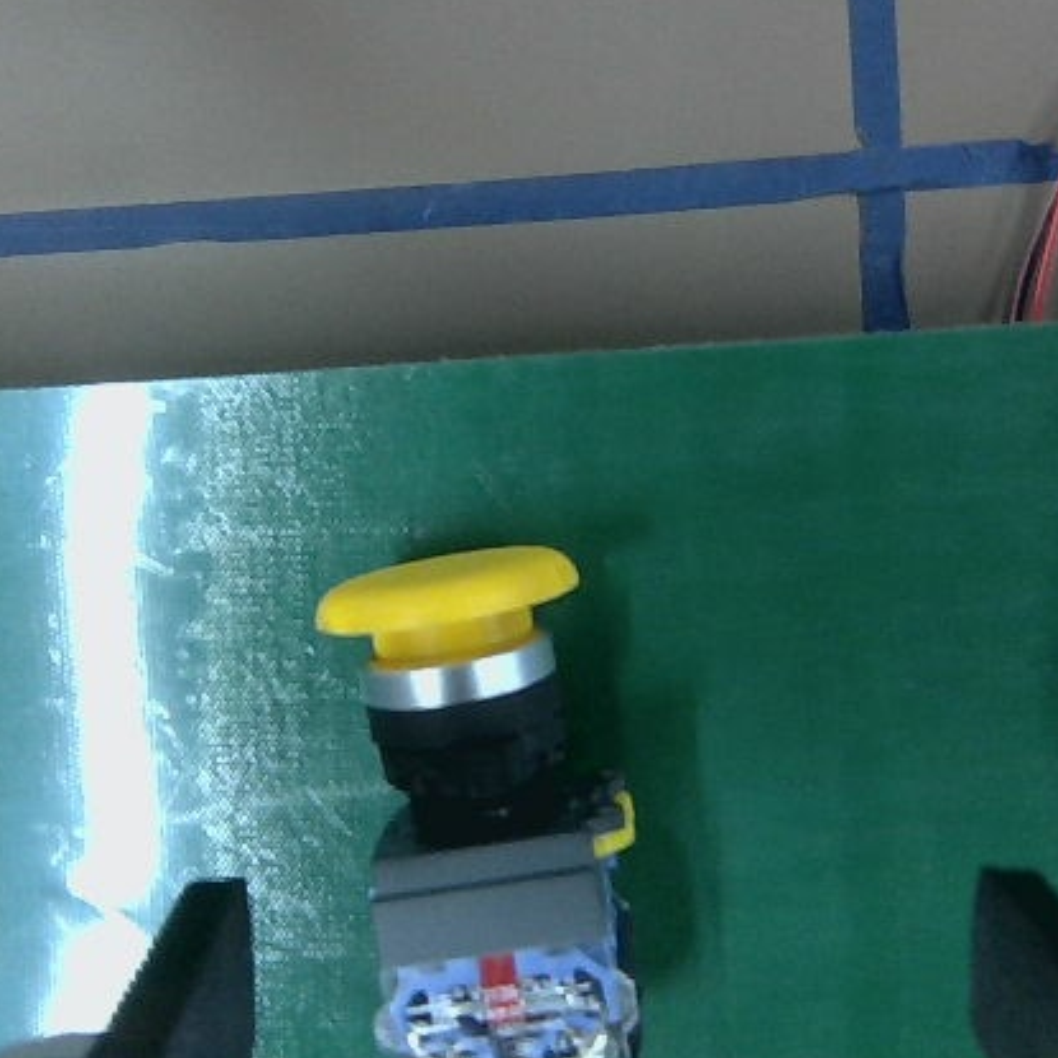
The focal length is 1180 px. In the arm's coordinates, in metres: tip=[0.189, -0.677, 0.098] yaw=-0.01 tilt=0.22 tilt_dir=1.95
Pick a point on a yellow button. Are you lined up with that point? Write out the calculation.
Yellow button: at (452, 608)
Where the gripper would land: (606, 890)
Gap right in the picture ~ -0.022 m
Gap up in the picture ~ 0.040 m
Picture right, in the arm's axes = (cos(yaw), sin(yaw)) = (cos(-0.01), sin(-0.01)) = (1.000, -0.010)
Picture up, in the arm's axes = (-sin(yaw), cos(yaw)) = (0.010, 1.000)
Move = gap right * picture right + gap up * picture up = -0.022 * (1.000, -0.010) + 0.040 * (0.010, 1.000) = (-0.022, 0.040) m
Target = tip + move = (0.189, -0.677) + (-0.022, 0.040) = (0.167, -0.637) m
Distance to move = sqrt((-0.022)**2 + 0.040**2) = 0.046 m
Lined up (within 0.02 m)? 0.046 >= 0.02, so no
